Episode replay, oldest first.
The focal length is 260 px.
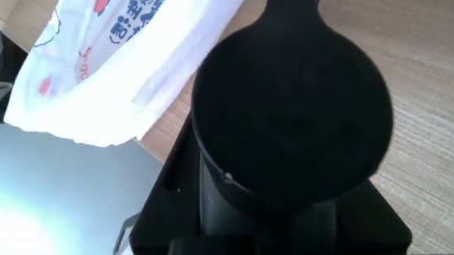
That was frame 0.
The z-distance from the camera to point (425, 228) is 25 cm.
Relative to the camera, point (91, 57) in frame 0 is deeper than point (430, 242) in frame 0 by 11 cm.
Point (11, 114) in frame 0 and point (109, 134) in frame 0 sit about 11 cm from each other.
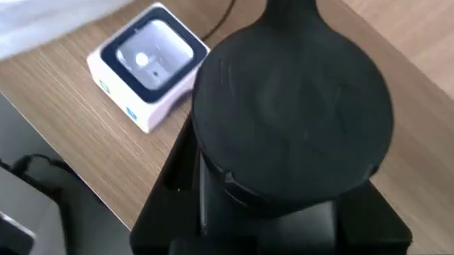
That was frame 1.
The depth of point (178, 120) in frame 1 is 33 cm.
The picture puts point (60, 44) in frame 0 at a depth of 34 cm.
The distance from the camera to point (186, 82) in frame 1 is 30 cm.
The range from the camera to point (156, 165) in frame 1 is 31 cm.
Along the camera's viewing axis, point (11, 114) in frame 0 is 31 cm out.
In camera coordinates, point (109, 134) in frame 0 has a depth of 35 cm.
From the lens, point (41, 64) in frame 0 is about 33 cm away.
